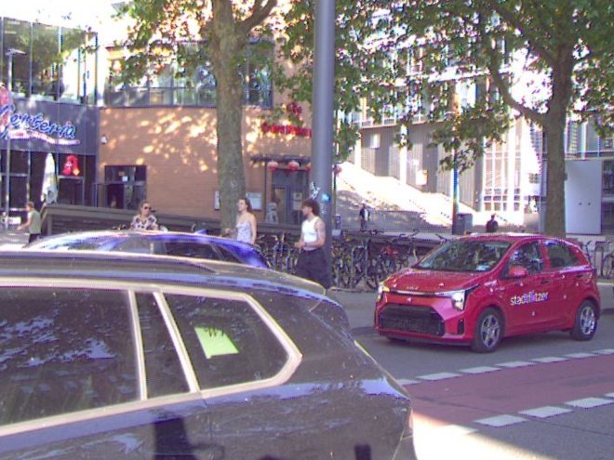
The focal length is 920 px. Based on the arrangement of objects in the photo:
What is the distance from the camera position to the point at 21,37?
159 feet

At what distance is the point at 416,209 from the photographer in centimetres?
6690

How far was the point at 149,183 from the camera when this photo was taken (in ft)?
147

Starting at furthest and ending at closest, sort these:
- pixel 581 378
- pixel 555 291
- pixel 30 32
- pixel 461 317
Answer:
pixel 30 32 > pixel 555 291 > pixel 461 317 > pixel 581 378

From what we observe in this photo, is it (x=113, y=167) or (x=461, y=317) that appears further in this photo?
(x=113, y=167)

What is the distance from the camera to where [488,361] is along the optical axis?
1067 centimetres

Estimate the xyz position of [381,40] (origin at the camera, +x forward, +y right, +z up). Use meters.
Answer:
(26.46, 2.08, 5.20)

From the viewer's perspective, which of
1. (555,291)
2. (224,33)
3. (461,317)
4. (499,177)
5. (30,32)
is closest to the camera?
(461,317)

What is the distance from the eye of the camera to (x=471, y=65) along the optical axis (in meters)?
30.8

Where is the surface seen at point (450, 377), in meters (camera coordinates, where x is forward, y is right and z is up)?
(9.44, 1.43, -1.43)

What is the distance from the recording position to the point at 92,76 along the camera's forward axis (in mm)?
46259

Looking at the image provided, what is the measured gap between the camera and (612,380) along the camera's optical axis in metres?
9.64

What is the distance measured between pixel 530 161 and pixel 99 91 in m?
39.0

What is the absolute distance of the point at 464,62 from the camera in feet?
102

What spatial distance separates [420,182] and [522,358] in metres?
69.7

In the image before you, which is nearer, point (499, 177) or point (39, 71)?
point (39, 71)

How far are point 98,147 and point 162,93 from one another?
4.24m

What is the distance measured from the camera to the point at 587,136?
73167 mm

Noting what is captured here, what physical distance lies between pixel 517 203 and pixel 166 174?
3936 cm

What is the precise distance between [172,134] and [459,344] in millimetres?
34217

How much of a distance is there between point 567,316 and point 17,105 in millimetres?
35231

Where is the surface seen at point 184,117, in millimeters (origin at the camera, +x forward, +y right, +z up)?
(44713, -6020, 5312)

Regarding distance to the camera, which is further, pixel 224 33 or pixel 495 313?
pixel 224 33
